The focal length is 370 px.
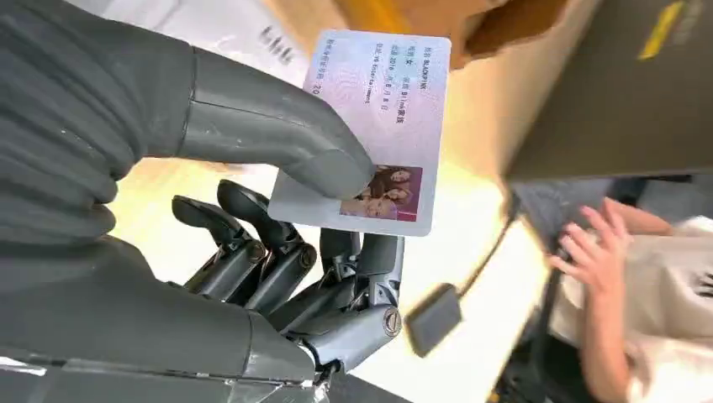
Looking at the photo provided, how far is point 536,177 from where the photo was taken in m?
0.48

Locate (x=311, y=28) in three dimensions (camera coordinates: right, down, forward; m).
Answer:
(-0.034, -0.132, 0.273)

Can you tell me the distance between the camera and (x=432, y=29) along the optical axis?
0.26 metres

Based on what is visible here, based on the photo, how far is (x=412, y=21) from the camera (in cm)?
26.8

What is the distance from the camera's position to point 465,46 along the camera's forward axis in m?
0.27

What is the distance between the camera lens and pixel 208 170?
0.806 feet

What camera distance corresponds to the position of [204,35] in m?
0.22

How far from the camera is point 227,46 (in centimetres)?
23.2

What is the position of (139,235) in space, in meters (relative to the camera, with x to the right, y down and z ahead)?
(-0.136, 0.020, 0.226)

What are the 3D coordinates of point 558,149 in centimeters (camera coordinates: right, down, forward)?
(26.2, -7.2, 47.0)

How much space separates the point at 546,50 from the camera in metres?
0.51

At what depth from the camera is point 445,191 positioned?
42.6 centimetres
